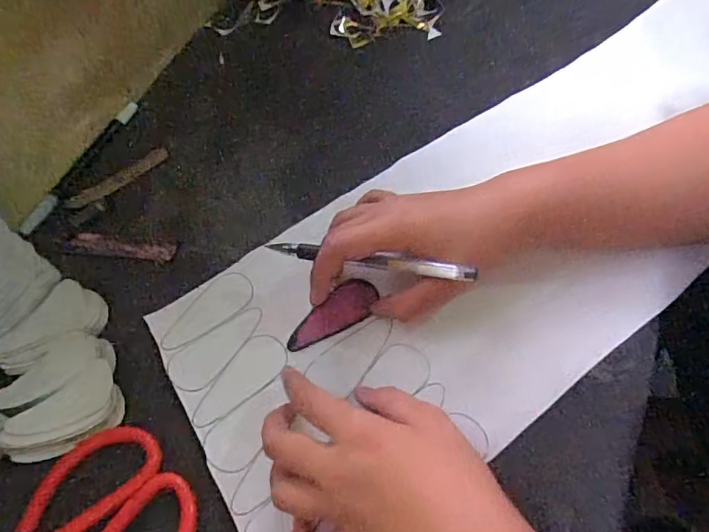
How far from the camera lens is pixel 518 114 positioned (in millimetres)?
438

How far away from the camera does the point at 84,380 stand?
0.334 metres

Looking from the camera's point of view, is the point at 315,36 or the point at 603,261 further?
the point at 315,36

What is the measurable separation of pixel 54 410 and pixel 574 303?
34.2cm

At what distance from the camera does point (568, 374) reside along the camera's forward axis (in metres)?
0.321

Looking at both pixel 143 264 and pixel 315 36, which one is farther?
pixel 315 36

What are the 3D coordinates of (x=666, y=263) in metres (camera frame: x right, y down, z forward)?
(0.211, -0.002, 0.350)

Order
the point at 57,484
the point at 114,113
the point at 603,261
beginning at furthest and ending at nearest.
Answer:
the point at 114,113
the point at 603,261
the point at 57,484

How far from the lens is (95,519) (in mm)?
295

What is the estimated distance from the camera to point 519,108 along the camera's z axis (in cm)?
43.8

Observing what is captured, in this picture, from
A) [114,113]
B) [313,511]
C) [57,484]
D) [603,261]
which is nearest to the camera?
[313,511]

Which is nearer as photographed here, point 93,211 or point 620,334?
point 620,334

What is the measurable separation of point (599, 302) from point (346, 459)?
20.0 centimetres

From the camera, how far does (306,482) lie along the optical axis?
265 mm

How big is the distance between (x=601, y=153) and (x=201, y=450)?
0.321 m

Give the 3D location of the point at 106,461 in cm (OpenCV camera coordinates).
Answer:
(-15.0, 11.8, 31.2)

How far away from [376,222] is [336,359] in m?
0.093

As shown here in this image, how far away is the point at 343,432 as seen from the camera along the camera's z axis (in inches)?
10.72

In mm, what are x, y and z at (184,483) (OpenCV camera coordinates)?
(-99, 126, 300)

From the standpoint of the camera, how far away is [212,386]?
0.333 m

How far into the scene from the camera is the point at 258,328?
353 mm

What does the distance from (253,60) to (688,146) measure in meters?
0.364

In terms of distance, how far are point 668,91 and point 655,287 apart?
20.9cm
